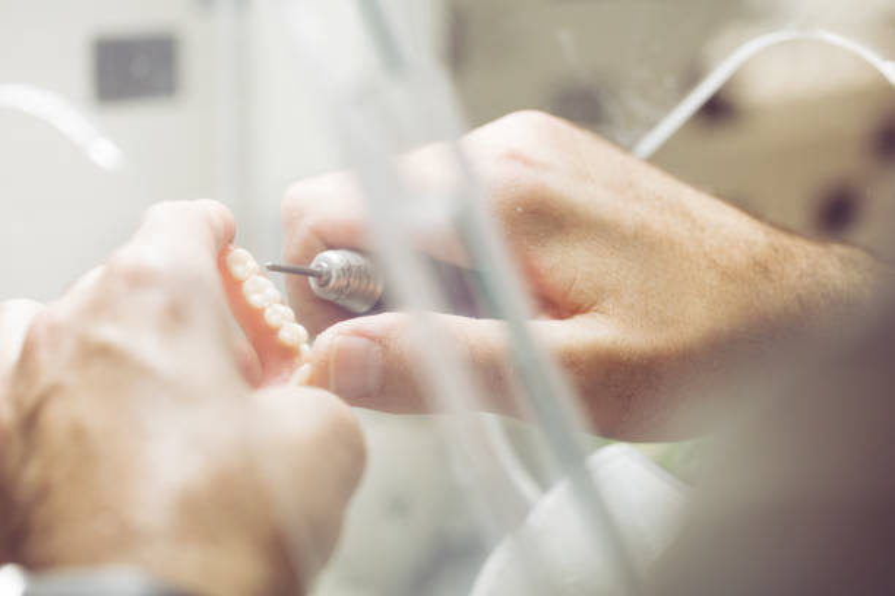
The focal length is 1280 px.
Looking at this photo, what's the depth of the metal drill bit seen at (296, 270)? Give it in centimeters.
35.0
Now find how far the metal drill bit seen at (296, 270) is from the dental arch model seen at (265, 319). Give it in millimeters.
19
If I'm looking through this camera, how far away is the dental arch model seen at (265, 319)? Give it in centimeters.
33.7
